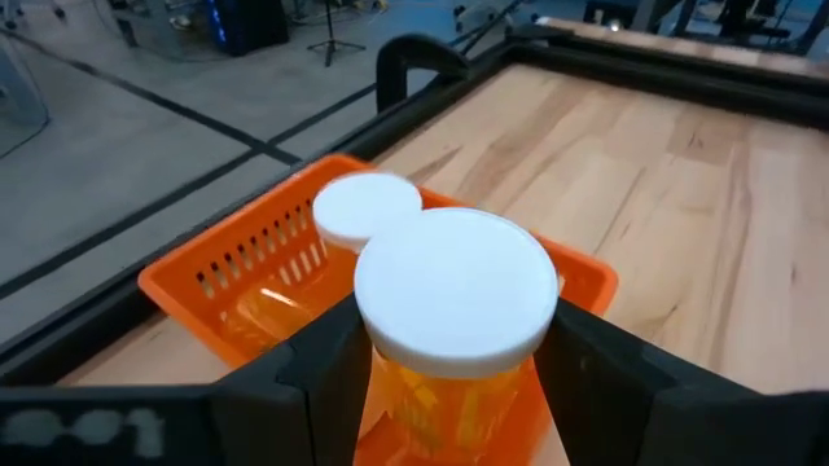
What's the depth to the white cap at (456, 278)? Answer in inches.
3.6
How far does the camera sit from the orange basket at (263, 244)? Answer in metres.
0.194
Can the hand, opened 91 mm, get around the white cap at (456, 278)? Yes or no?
Yes.
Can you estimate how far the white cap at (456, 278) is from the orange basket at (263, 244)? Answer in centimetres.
13.0
